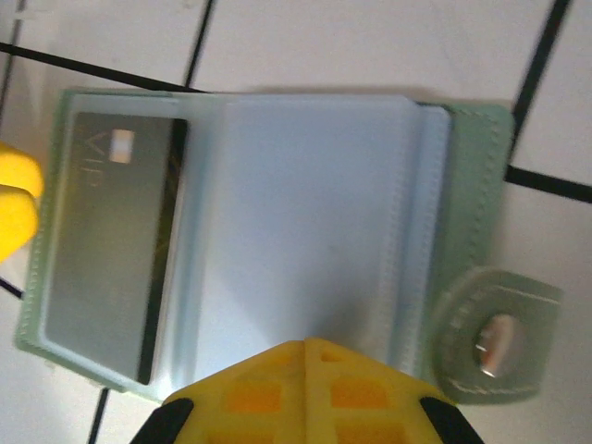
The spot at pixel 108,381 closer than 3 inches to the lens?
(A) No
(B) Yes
(A) No
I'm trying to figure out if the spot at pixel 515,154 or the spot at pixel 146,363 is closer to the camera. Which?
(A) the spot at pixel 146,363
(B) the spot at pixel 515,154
(B) the spot at pixel 515,154
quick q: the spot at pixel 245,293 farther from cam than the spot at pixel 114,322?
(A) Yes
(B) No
(B) No
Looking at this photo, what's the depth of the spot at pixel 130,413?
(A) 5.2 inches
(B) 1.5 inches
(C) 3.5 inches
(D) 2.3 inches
(A) 5.2 inches
